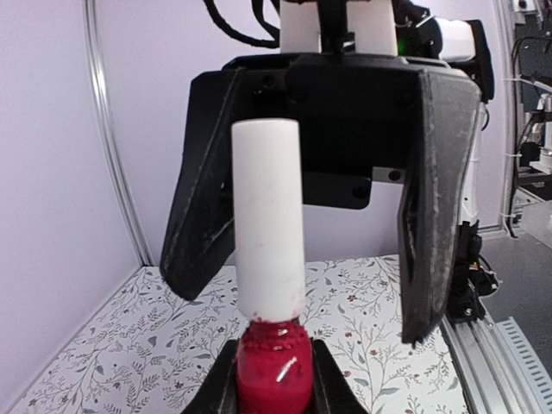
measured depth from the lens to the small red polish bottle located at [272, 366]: 6 cm
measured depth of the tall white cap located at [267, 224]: 6 cm
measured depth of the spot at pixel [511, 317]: 36 cm
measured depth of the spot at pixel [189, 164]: 8 cm
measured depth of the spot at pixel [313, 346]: 8 cm
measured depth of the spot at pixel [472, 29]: 30 cm
